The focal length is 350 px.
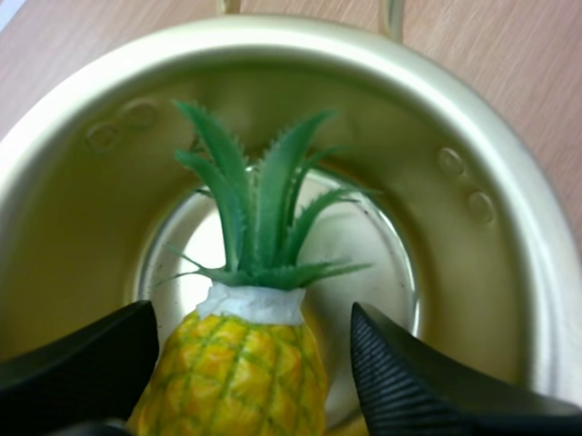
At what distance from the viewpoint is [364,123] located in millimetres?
113

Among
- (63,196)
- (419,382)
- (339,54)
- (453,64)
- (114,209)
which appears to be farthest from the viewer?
(453,64)

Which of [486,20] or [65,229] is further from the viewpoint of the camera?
[486,20]

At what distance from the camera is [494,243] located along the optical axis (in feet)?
0.305

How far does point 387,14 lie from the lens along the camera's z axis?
172mm

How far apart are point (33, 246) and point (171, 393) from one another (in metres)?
0.064

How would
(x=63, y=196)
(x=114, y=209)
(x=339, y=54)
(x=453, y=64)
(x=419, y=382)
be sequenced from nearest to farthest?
(x=419, y=382)
(x=339, y=54)
(x=63, y=196)
(x=114, y=209)
(x=453, y=64)

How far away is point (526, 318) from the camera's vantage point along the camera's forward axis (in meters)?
0.083

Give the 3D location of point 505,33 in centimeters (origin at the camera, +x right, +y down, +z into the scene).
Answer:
(10.0, -9.0, 16.5)

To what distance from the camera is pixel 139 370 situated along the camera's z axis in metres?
0.105

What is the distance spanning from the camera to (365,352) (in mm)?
100

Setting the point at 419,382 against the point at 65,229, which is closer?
the point at 419,382

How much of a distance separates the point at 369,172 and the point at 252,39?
6.9cm

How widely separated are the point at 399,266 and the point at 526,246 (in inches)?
2.60

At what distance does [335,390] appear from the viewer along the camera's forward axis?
0.473ft

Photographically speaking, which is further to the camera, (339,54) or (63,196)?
(63,196)

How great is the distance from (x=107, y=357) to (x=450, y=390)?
0.257 ft

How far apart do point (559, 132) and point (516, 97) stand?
0.079 ft

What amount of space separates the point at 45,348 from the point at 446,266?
0.386ft

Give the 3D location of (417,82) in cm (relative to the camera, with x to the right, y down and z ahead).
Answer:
(3.0, -3.4, 8.6)

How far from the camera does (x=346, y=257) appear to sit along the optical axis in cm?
14.9

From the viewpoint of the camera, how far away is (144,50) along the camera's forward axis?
9.6 cm

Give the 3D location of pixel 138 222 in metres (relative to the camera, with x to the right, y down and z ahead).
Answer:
(-0.065, 0.000, 0.147)
